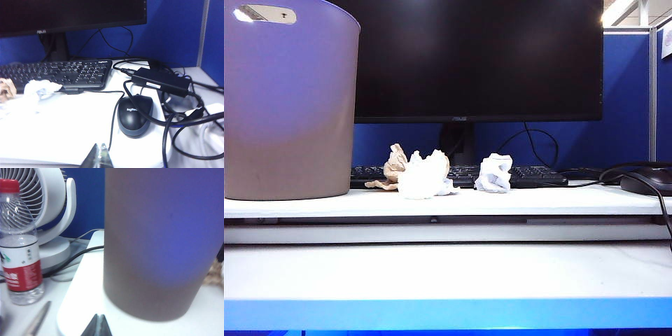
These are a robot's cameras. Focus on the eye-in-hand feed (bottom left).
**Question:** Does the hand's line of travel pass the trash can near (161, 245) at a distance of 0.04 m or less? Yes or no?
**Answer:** no

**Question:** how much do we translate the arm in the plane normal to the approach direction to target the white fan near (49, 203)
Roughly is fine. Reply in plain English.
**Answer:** Move 0.13 m left and 0.01 m up to align with the white fan near (49, 203).

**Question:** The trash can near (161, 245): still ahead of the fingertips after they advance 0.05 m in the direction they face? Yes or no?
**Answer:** yes

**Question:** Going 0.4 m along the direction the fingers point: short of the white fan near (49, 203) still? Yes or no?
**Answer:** no

